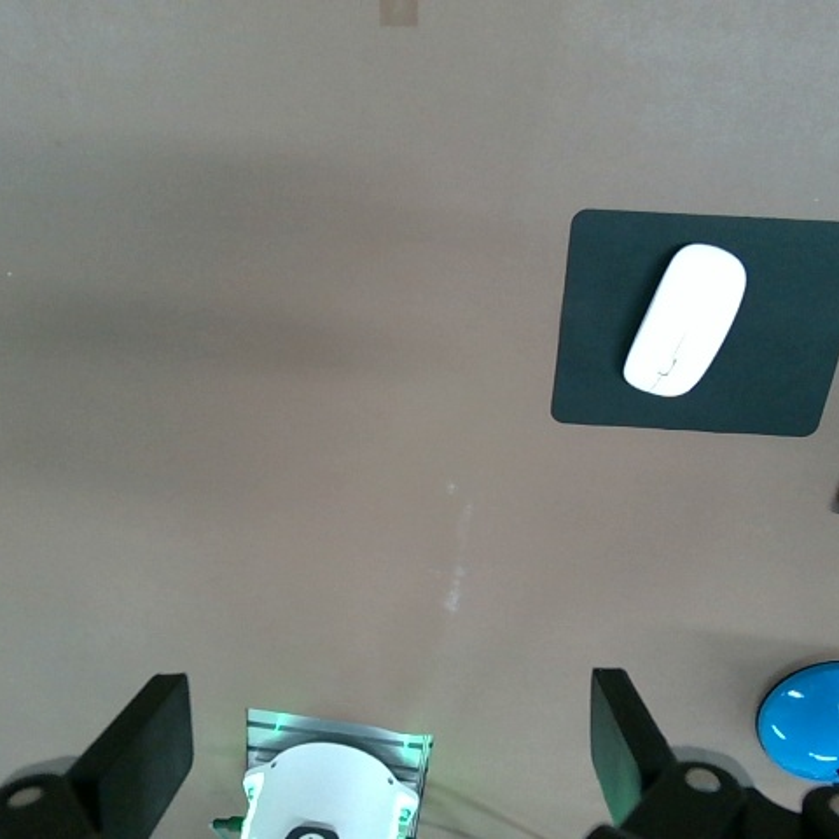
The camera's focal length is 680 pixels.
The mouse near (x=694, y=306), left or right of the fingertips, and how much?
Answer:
About 18.8 cm right.
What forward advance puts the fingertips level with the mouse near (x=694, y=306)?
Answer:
Approx. 31.4 cm.
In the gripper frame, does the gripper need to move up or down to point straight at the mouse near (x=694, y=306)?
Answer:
Move the gripper up.
